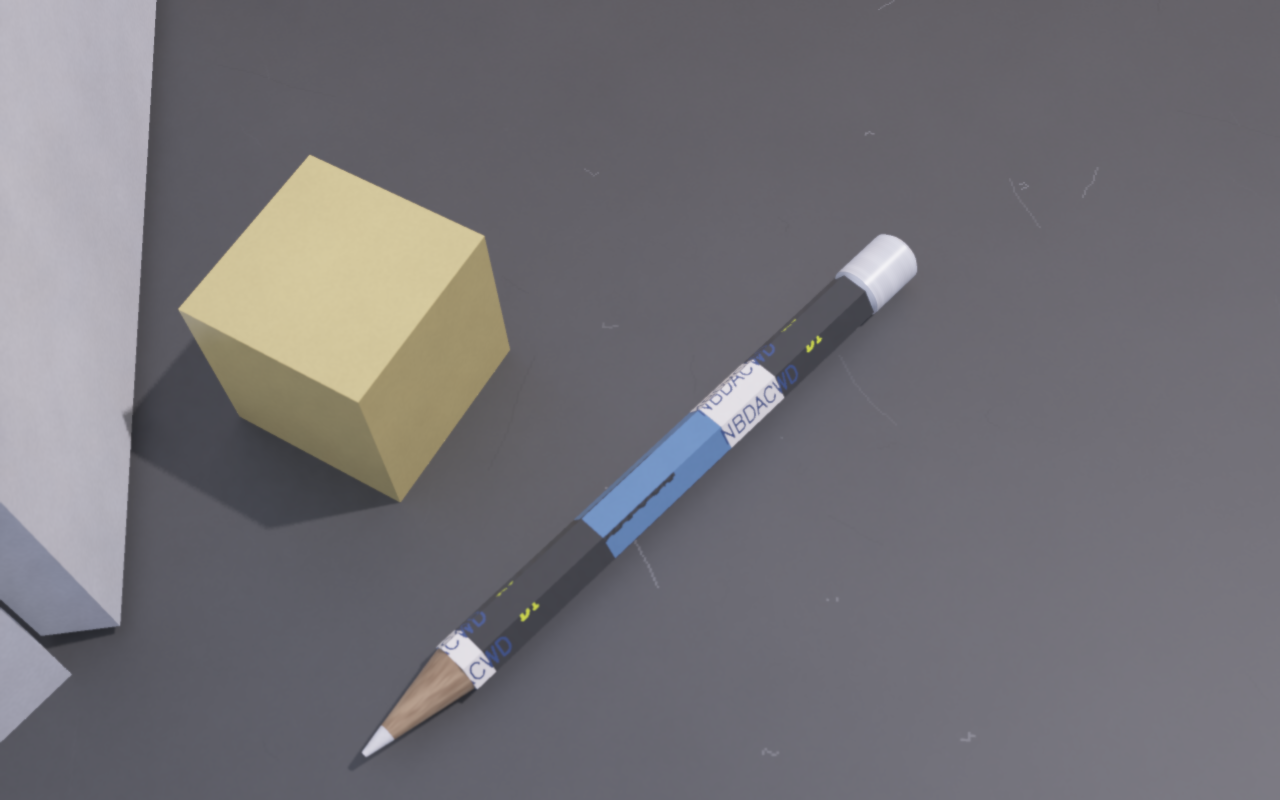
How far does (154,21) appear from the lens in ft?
1.099

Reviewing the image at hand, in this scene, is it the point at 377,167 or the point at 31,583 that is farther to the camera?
the point at 377,167

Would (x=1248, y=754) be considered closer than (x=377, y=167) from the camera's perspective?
Yes

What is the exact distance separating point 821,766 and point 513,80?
16.4cm

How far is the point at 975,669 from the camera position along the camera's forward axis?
256mm

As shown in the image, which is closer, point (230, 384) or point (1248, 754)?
point (1248, 754)

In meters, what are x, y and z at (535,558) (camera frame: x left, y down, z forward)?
(0.018, 0.028, 0.261)

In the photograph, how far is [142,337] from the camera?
297 mm

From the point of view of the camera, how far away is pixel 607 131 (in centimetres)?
31.8

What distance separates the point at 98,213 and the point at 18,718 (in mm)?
93

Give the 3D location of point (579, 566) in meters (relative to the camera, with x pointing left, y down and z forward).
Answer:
(0.011, 0.029, 0.259)

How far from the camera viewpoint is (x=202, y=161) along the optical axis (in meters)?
0.319

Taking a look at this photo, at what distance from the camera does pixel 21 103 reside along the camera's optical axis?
247 mm

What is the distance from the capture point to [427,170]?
31.5cm

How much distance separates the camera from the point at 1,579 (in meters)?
0.242

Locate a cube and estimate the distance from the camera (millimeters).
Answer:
(352,325), 251 millimeters

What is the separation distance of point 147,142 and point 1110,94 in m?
0.207

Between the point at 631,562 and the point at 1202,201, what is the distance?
0.140 meters
